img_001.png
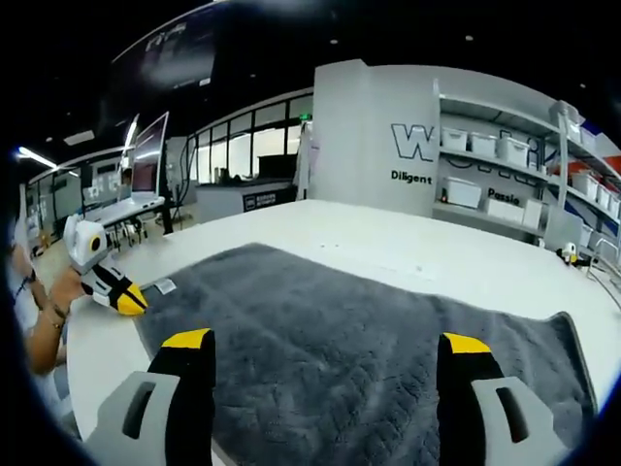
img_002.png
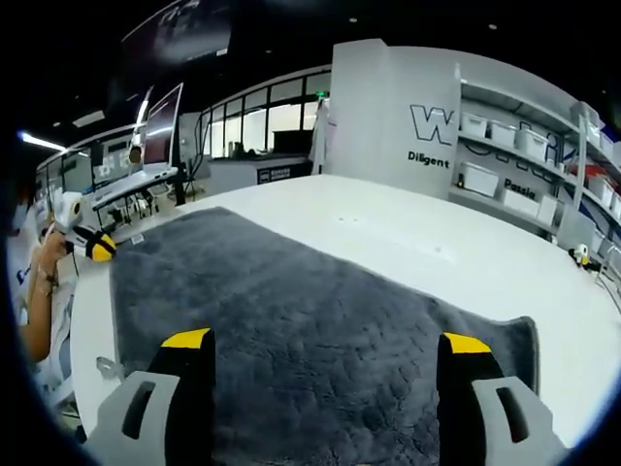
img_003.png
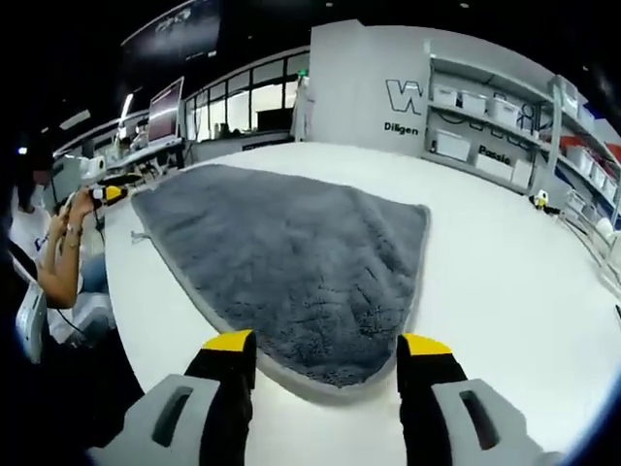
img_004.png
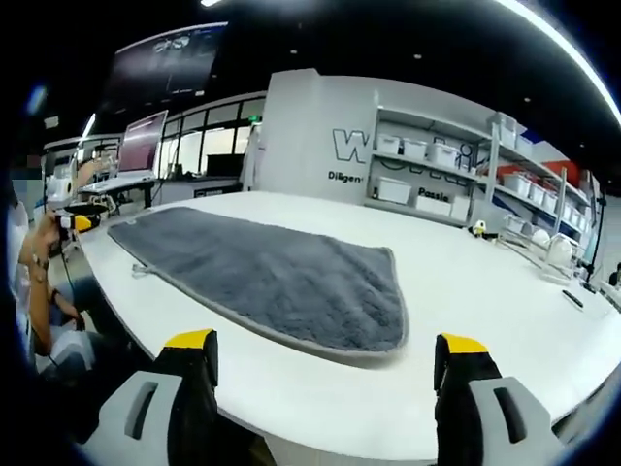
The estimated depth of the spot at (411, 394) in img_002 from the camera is 0.123 m.
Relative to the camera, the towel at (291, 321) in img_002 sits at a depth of 0.200 m.
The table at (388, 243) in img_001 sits 0.534 m from the camera.
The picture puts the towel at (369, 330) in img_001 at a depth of 0.228 m.
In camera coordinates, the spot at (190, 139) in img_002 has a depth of 4.490 m.
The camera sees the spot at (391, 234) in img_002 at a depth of 0.424 m.
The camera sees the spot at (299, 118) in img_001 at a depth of 3.360 m.
